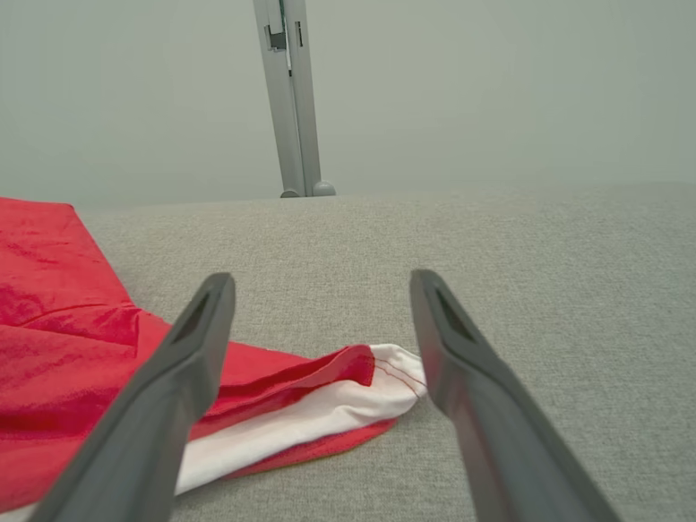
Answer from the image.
1. Which is nearer in depth, the point at (422,172) or the point at (665,381)?
the point at (665,381)
2. Could you tell me how far apart the point at (422,172) and the point at (583,181) really are? [cm] Round it.
~26 cm
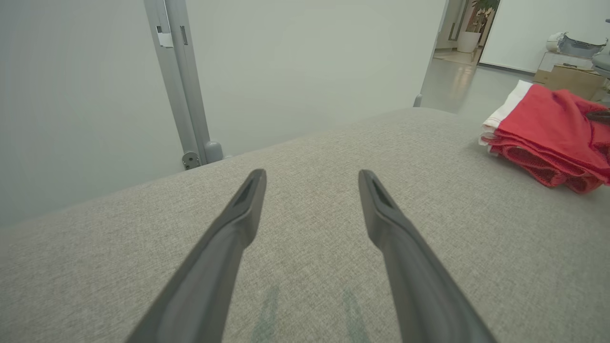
3. Which is nearer in depth, the point at (271,206) or the point at (270,140)?
the point at (271,206)
4. Could you tell me how far apart the point at (311,13) and the point at (308,63) really are? [cm] Round it.
~12 cm
